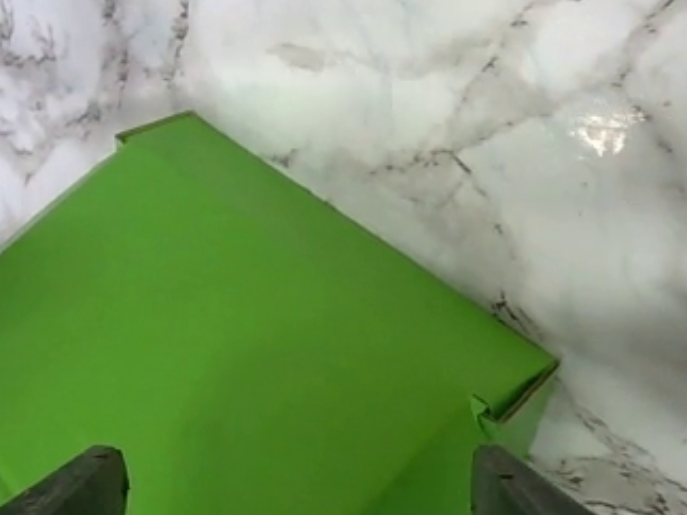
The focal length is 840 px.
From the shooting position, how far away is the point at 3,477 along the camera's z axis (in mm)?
172

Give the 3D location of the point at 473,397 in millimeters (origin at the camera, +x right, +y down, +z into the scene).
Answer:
(26, 28, 164)

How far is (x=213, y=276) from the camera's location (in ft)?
0.63

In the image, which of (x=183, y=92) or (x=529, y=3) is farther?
(x=183, y=92)

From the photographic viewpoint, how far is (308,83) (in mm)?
199

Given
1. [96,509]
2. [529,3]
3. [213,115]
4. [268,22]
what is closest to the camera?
[96,509]

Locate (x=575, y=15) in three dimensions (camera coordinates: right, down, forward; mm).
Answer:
(38, -39, 143)

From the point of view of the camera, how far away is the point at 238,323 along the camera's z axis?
0.599ft

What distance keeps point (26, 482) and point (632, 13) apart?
145mm

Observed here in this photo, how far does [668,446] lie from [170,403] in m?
0.10

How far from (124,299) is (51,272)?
23 mm

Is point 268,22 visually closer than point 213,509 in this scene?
No

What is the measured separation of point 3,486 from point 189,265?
64mm

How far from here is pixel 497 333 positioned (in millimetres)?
179

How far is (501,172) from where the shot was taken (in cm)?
16.7

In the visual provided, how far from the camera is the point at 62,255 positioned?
0.670 ft

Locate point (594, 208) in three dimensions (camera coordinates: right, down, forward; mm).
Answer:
(46, -9, 154)

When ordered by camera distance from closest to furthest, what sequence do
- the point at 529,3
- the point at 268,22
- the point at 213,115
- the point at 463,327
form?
the point at 529,3, the point at 463,327, the point at 268,22, the point at 213,115

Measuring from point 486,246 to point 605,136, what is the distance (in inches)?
1.53

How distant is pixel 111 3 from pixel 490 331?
0.495ft

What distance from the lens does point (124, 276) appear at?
19.7cm

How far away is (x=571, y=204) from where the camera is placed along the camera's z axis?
0.518 feet
